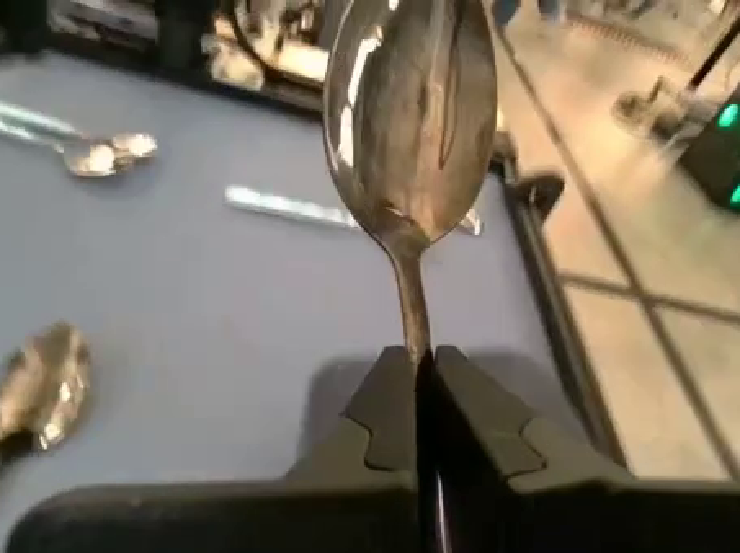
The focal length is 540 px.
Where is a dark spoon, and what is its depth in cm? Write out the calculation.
Pixel: (410, 113)
Edges: (334, 181), (482, 181)
Size in the image = 482 - 334 = 148 px
Real size ≈ 3.3 cm
Distance from the camera = focal length · real size / size in the image = 540 · 3.3 / 148 = 12.0 cm
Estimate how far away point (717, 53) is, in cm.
345.1
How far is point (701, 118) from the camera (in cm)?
323.9
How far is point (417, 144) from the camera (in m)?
0.114
